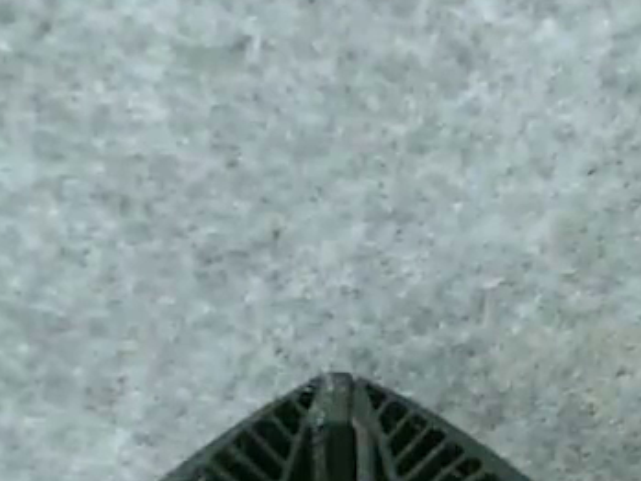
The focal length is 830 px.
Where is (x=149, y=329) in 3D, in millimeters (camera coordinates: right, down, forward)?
(-25, 13, 124)

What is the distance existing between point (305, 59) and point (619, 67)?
1.80 inches

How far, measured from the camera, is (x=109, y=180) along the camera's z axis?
12.2 centimetres

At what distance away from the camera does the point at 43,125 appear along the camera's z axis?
122 millimetres

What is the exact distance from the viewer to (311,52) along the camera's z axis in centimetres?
12.0

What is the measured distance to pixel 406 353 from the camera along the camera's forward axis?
0.406 feet

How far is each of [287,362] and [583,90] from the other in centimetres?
5.9

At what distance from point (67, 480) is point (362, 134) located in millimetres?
67

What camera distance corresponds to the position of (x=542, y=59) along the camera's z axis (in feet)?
0.391

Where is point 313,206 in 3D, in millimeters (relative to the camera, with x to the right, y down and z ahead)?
(-1, -5, 122)

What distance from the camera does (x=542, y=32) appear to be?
0.389ft

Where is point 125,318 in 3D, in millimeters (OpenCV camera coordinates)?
(-28, 11, 124)

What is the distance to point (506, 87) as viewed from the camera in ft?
0.393

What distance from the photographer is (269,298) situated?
124 mm

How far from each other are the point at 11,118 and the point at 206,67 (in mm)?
28

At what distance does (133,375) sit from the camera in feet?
0.411

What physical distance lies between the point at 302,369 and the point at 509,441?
34 millimetres
